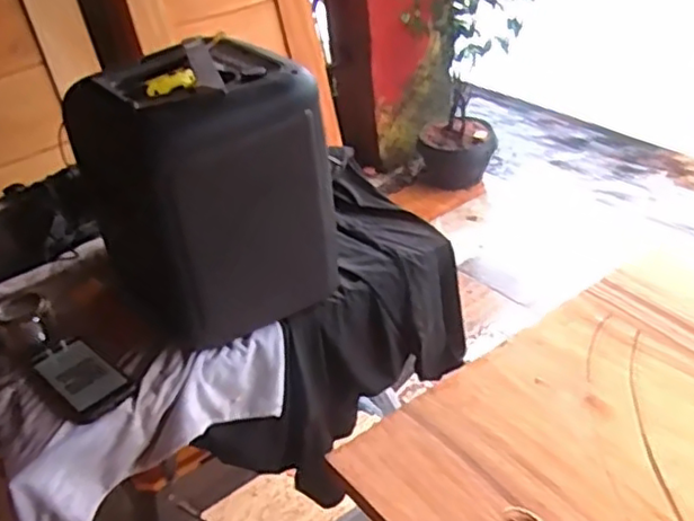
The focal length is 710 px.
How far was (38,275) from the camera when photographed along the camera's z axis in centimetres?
100.3

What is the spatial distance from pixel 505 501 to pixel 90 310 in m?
0.64

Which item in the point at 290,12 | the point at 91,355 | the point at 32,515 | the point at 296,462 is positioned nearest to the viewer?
the point at 32,515

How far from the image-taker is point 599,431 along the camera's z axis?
0.73 meters

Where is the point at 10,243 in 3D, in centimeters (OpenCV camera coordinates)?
(-57.3, -3.0, 120.3)

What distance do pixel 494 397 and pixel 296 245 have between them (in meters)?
0.29

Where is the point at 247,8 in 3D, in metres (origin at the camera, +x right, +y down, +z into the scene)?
(-0.297, -0.751, 2.107)

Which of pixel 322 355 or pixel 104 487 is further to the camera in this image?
pixel 322 355

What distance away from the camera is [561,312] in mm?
896

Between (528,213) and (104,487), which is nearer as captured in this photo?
(104,487)

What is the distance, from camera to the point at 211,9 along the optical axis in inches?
80.01

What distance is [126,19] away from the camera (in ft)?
6.41

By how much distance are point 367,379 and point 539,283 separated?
1.54m

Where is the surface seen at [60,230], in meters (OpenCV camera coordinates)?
(-0.450, -0.047, 1.109)

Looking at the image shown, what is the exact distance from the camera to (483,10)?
2590 mm

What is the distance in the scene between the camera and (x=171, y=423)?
0.86m

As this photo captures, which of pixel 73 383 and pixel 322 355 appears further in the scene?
pixel 322 355

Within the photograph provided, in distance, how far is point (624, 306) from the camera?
0.89 metres

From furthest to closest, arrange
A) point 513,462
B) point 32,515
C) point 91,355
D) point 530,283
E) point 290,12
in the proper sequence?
point 530,283 > point 290,12 > point 91,355 > point 32,515 > point 513,462

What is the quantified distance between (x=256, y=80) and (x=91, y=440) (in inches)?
18.03

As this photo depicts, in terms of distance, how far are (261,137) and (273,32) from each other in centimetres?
152.5

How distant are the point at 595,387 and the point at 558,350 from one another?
0.07m

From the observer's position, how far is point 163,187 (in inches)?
29.23
